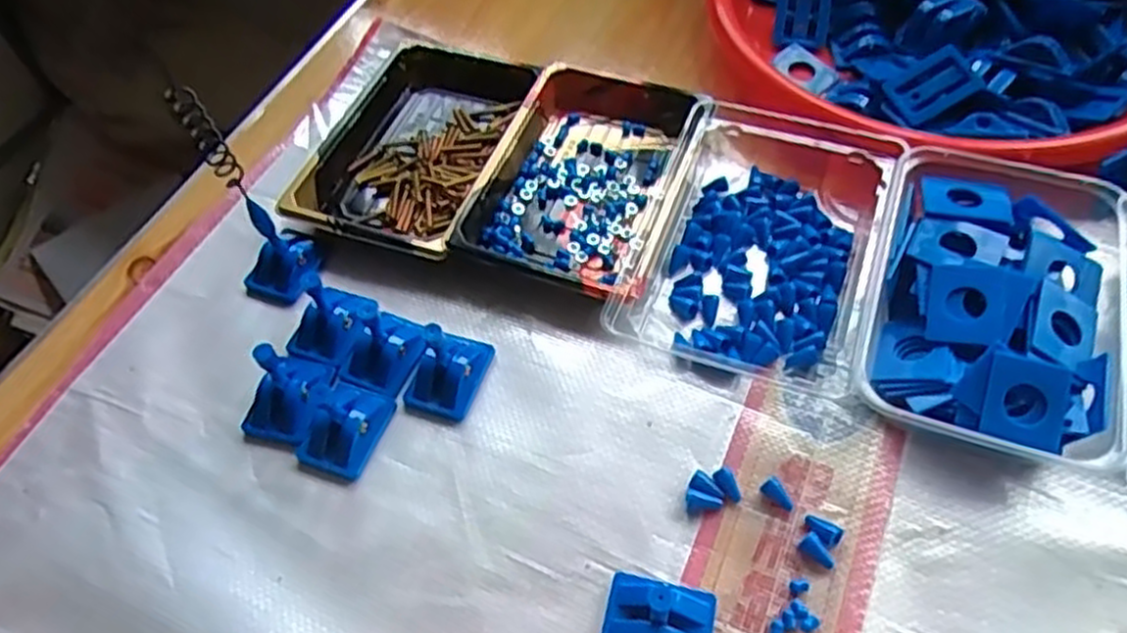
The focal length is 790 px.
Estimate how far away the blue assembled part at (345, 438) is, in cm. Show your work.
Edges: (363, 389), (325, 474)
True size ≈ 4.5 cm
Size in pixels = √((363 - 325)² + (474 - 389)²) = 93 px
Distance = focal length · true size / size in pixels = 790 · 4.5 / 93 = 38.2 cm
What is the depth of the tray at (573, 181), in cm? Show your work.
Edges: (620, 76), (538, 277)
True size ≈ 12.7 cm
Size in pixels = √((620 - 538)² + (277 - 76)²) = 217 px
Distance = focal length · true size / size in pixels = 790 · 12.7 / 217 = 46.2 cm
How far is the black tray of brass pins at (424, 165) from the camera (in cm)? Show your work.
Edges: (454, 50), (356, 239)
True size ≈ 13.1 cm
Size in pixels = √((454 - 356)² + (239 - 50)²) = 213 px
Distance = focal length · true size / size in pixels = 790 · 13.1 / 213 = 48.6 cm
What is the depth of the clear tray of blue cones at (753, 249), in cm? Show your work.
Edges: (782, 117), (720, 371)
True size ≈ 14.1 cm
Size in pixels = √((782 - 720)² + (371 - 117)²) = 261 px
Distance = focal length · true size / size in pixels = 790 · 14.1 / 261 = 42.7 cm
